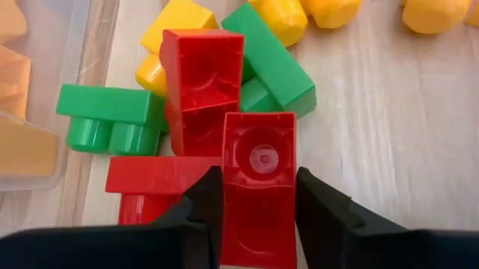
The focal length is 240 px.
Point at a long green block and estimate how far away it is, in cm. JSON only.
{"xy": [277, 68], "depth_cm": 13.0}
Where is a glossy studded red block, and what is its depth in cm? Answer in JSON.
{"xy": [258, 164], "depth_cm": 10.1}
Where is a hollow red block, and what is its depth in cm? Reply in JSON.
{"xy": [200, 52], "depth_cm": 11.0}
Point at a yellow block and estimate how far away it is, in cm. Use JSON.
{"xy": [183, 15], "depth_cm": 14.3}
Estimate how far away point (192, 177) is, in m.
0.120
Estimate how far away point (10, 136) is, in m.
0.155
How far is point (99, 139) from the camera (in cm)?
15.1
